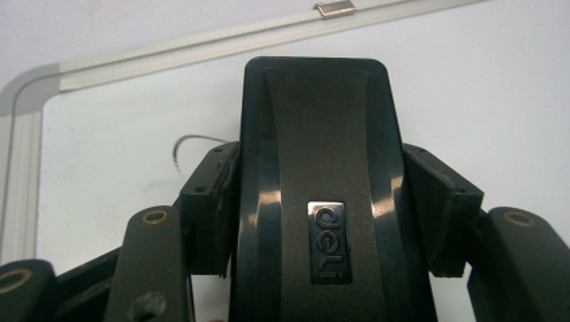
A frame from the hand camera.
What distance is the black board eraser at column 316, row 201 from the camera at in cm?
It's 7.8 cm away.
Where along the depth axis is the point at column 426, row 59, counting from the camera in cm?
14.4 cm from the camera.
How long would a straight line from the point at column 166, row 140 to the black board eraser at column 316, row 201 be in cm?
~7.6 cm
Along the viewing direction, how far away is the point at column 22, row 120 in cm?
The point at column 22, row 120 sits about 12.2 cm away.
